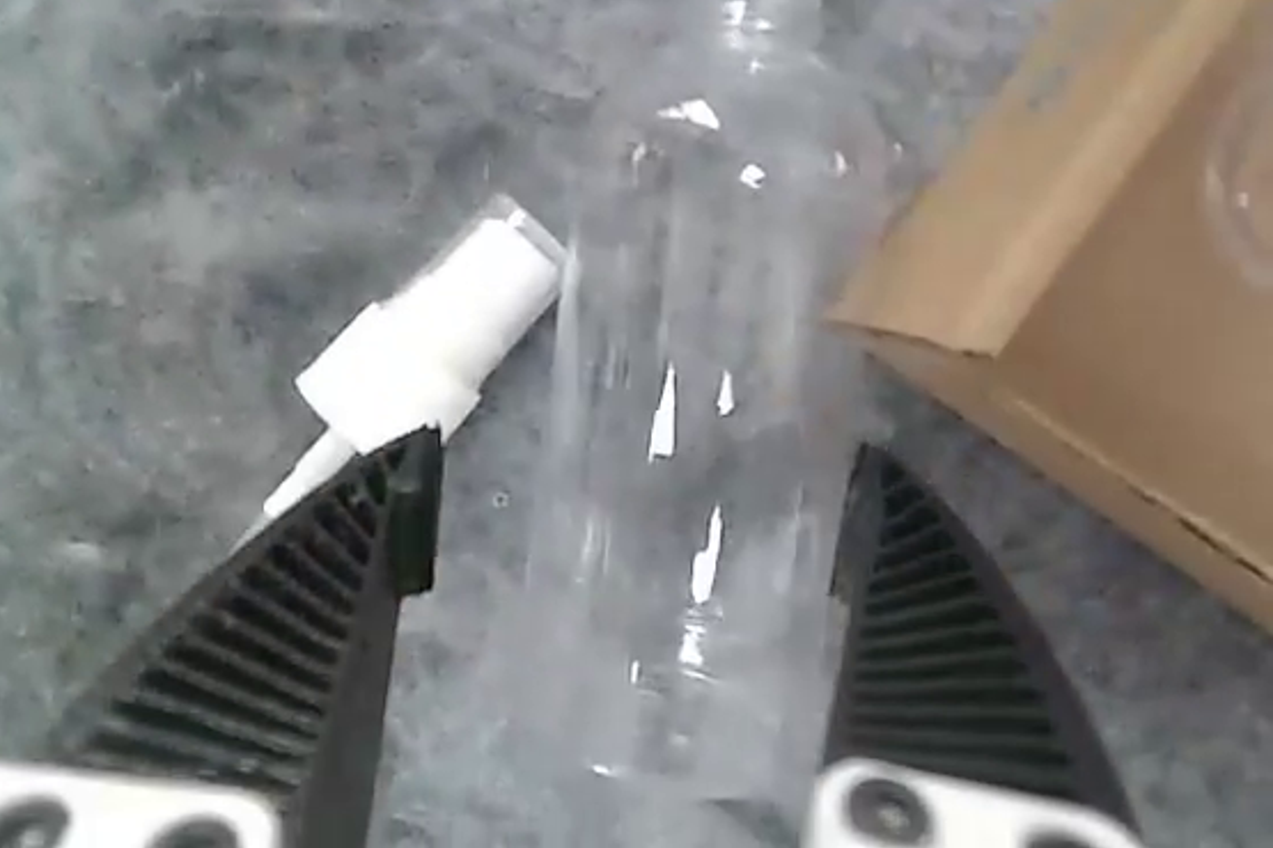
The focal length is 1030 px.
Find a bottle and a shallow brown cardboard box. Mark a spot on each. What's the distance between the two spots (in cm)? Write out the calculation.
Bottle: at (730, 195), depth ≈ 16.0 cm
Shallow brown cardboard box: at (1076, 310), depth ≈ 16.5 cm
Offset across the image ≈ 5.9 cm
Depth offset = 16.5 - 16.0 = 0.5 cm
Straight-line distance = √(offset across the image² + depth offset²) = √(5.9² + 0.5²) = 5.9 cm
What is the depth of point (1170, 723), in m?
0.17
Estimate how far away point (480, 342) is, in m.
0.16
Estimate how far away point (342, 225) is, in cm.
16.4
